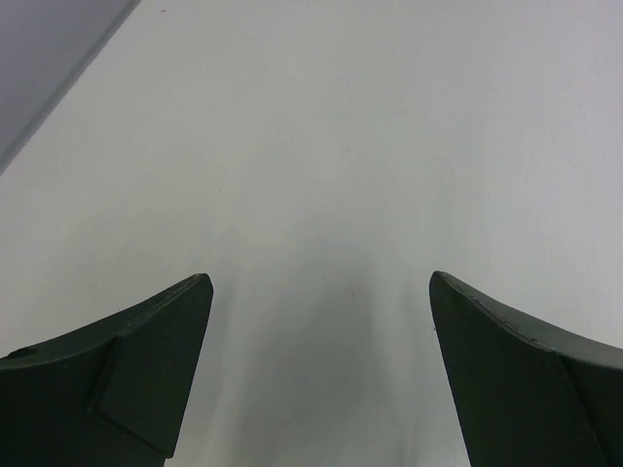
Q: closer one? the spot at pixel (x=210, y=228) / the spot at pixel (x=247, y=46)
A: the spot at pixel (x=210, y=228)
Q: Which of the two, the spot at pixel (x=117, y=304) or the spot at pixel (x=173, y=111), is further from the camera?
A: the spot at pixel (x=173, y=111)
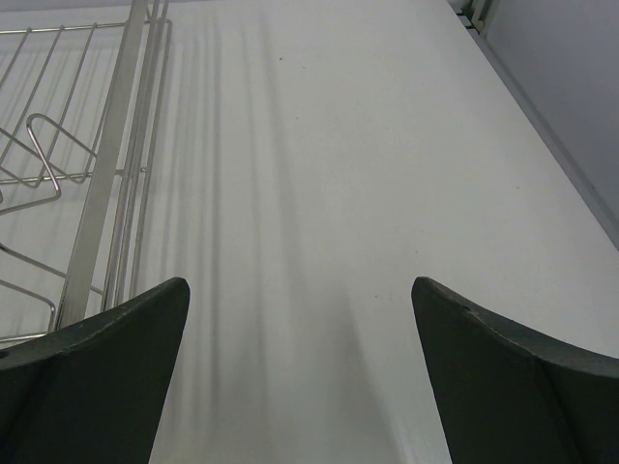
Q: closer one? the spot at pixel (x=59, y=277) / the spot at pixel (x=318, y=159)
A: the spot at pixel (x=59, y=277)
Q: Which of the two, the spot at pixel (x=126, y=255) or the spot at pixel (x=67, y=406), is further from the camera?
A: the spot at pixel (x=126, y=255)
